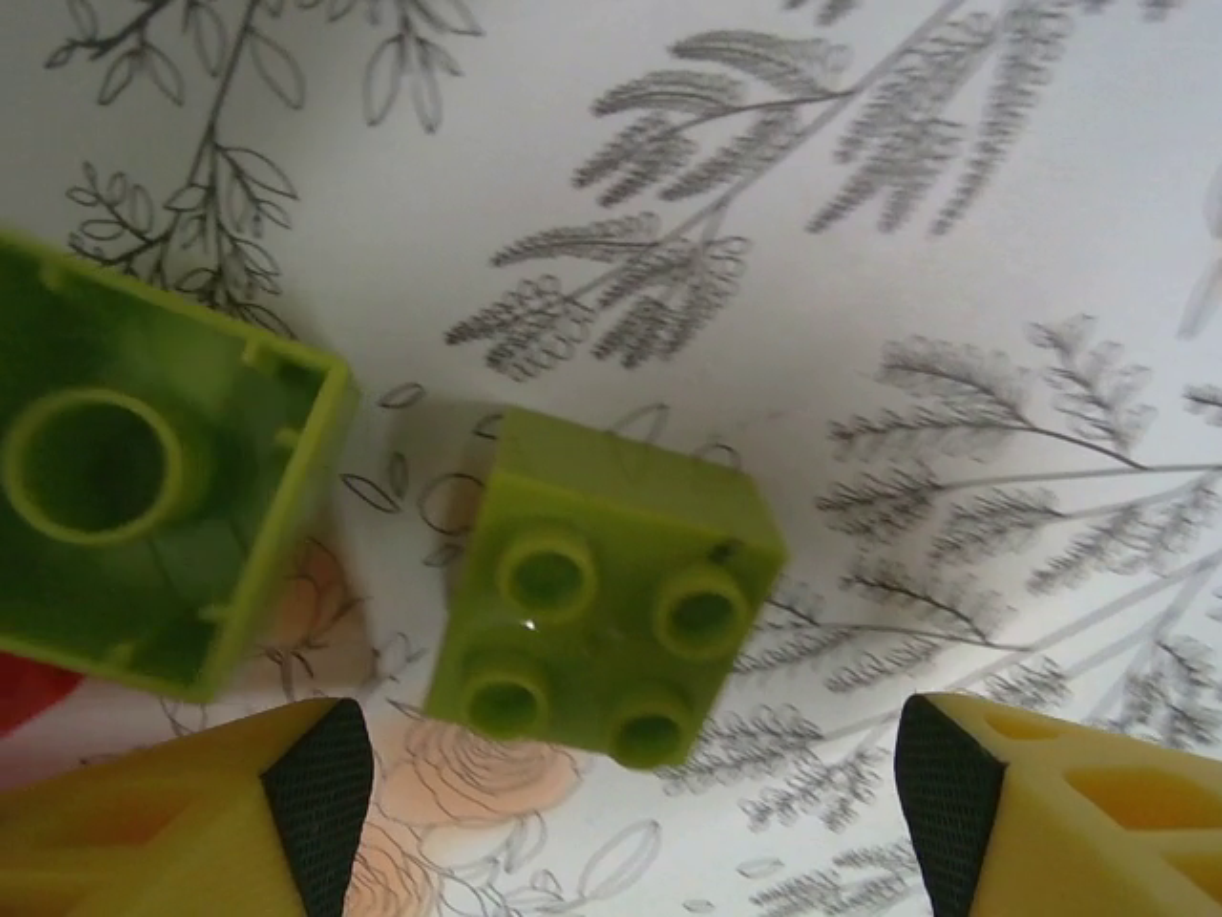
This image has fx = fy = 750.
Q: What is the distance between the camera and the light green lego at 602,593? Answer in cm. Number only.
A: 7.5
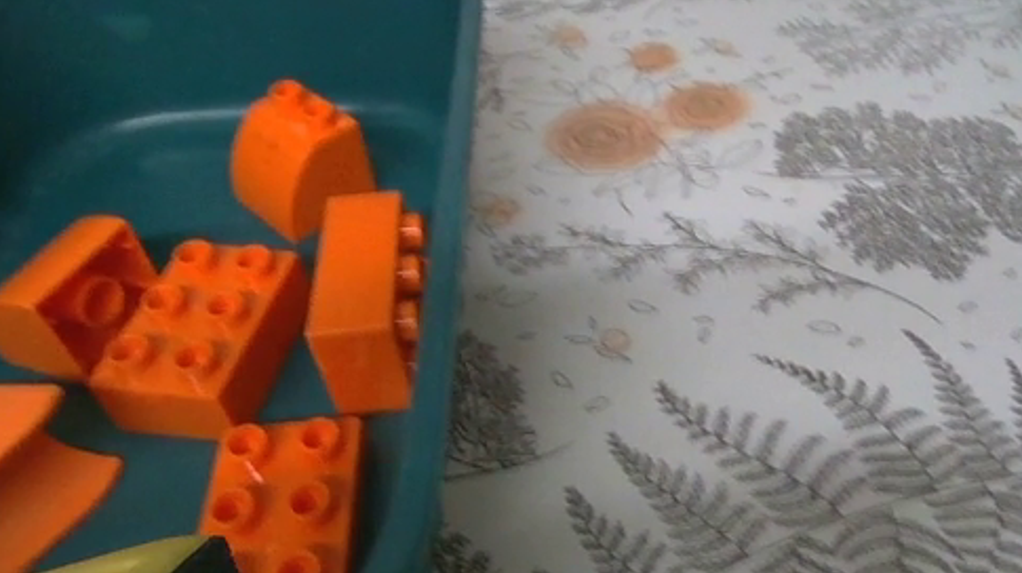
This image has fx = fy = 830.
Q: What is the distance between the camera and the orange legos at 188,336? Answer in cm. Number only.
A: 19.7
